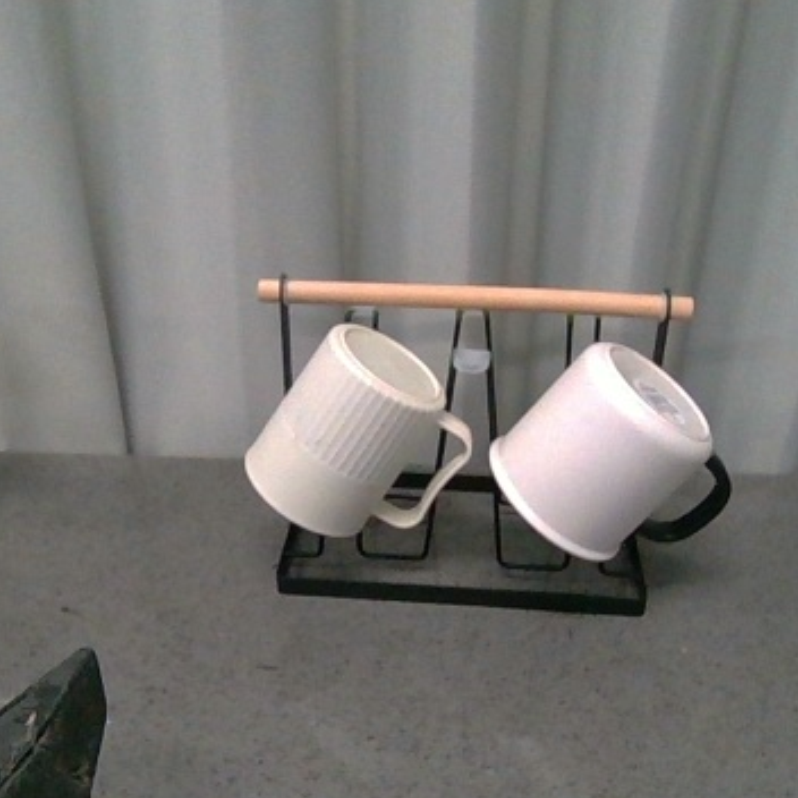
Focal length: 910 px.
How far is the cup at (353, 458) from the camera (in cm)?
51.2
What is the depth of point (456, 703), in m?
0.476
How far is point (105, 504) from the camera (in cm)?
64.3
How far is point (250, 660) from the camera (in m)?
0.503
